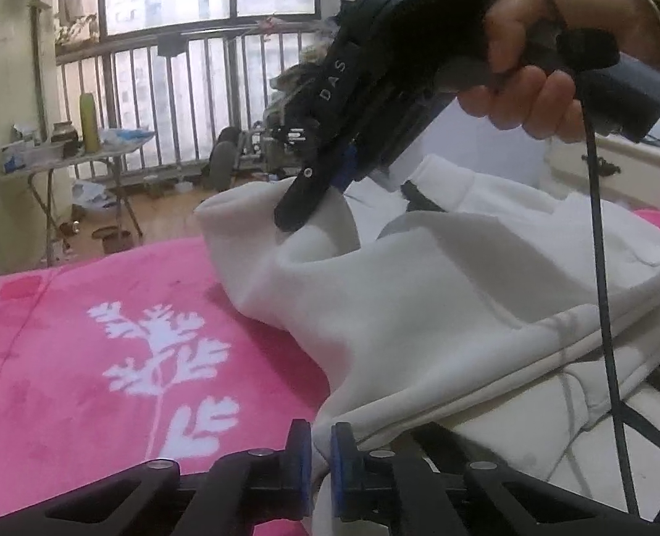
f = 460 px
Question: What's the camera depth reading for the surface at (118, 404) in cm? Leave out the unit.
Answer: 20.4

Question: Which is closer: the surface at (632, 345), the surface at (4, 194)?
Answer: surface at (632, 345)

Question: How far off is the surface at (190, 374) from whoever took this picture in cm? Leave out the unit.
Answer: 22.6

